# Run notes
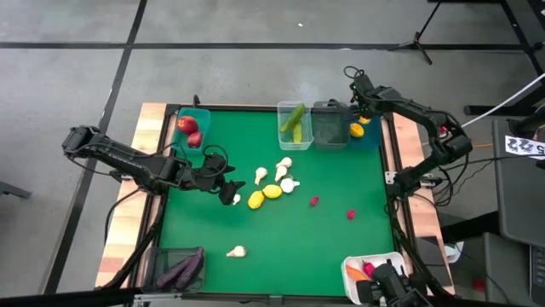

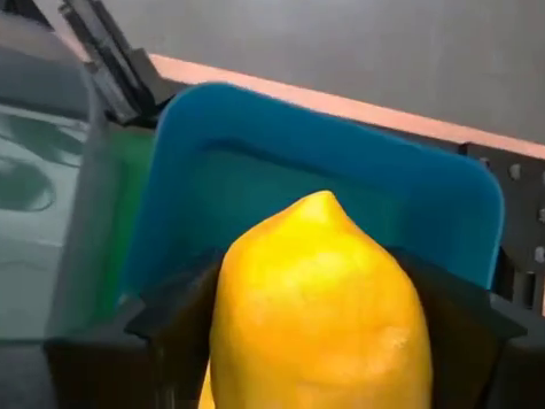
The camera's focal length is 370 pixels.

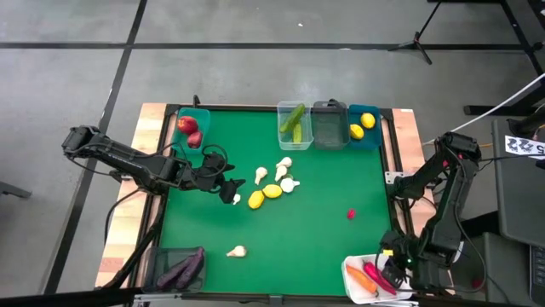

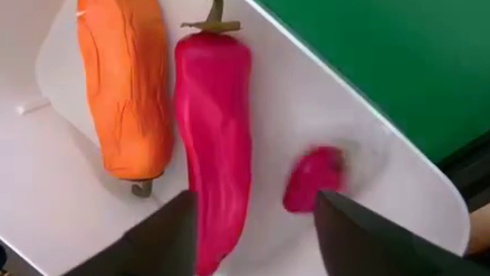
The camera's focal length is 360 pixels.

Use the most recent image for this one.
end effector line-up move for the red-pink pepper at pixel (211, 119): Left by 17 mm and up by 6 mm.
